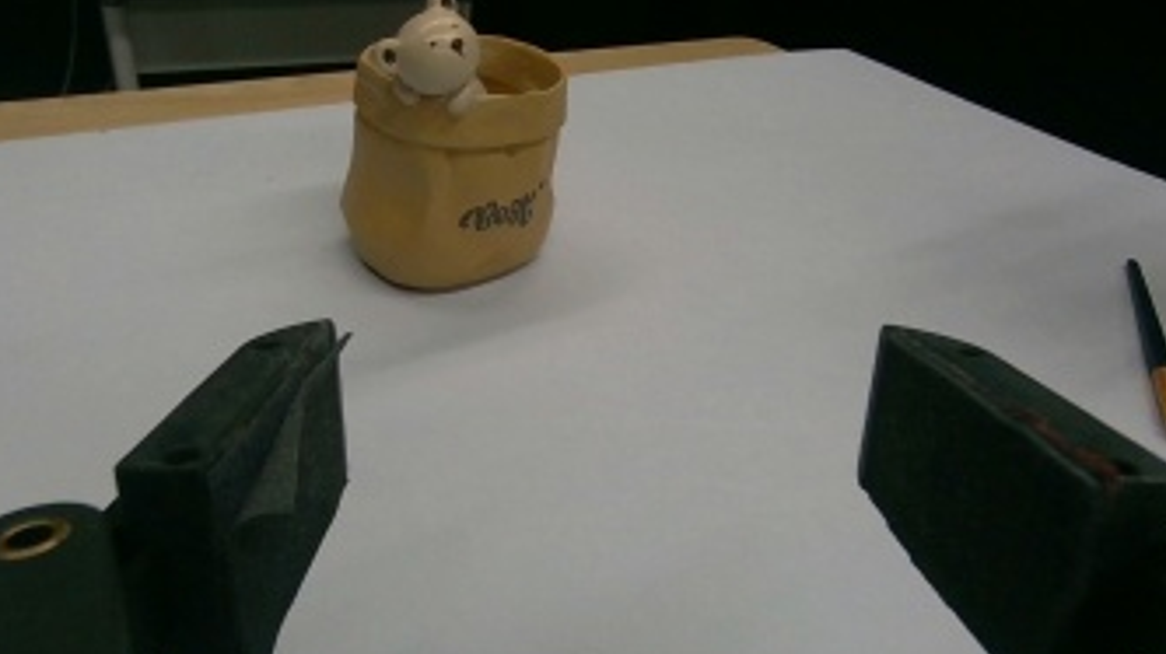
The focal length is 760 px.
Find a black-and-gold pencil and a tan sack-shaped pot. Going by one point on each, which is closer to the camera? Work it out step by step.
Black-and-gold pencil: at (1150, 327), depth ≈ 33.5 cm
Tan sack-shaped pot: at (449, 187), depth ≈ 27.0 cm
Depths: 27.0 < 33.5
Closer: tan sack-shaped pot
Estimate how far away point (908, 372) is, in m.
0.09
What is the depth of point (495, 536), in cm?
20.9
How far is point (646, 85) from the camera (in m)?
0.53
